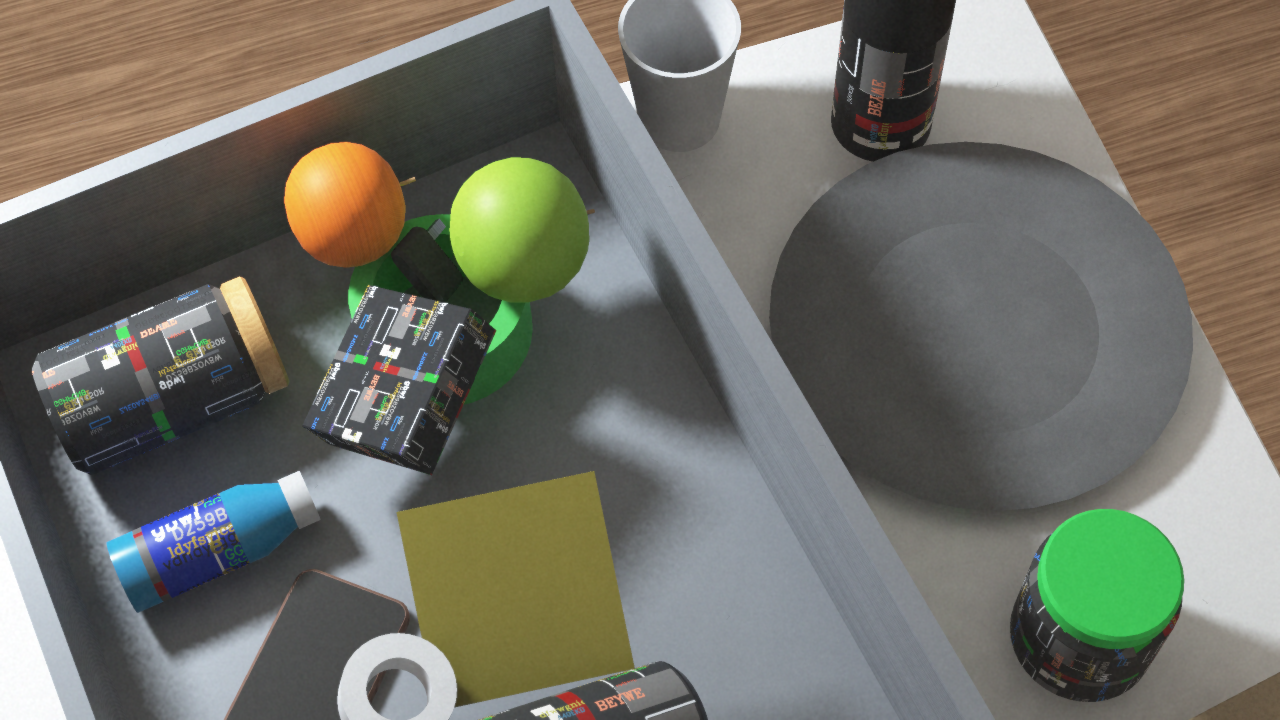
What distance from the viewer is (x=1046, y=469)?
1.123 meters

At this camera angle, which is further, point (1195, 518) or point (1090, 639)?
point (1195, 518)

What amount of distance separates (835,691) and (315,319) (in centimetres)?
38.1

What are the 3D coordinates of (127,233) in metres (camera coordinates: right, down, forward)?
(-0.296, -0.073, 1.144)

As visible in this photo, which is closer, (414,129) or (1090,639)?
(1090,639)

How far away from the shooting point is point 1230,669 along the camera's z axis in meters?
1.078

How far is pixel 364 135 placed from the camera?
117.0cm

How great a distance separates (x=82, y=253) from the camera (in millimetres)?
1140

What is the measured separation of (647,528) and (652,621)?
0.183 ft

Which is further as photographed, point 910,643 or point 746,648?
point 746,648

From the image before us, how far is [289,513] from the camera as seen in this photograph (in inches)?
43.10

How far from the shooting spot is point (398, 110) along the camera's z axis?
116.5 cm

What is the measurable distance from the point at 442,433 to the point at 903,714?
28.9cm

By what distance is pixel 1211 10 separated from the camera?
212.7 cm

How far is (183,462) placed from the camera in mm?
1145

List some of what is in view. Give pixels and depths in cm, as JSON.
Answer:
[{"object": "plate", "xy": [982, 325], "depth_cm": 117.6}, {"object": "jar", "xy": [158, 375], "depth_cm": 109.3}]

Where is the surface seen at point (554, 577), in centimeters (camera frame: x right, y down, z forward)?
(-4.3, 11.1, 100.5)

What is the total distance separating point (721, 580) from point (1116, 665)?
0.221 metres
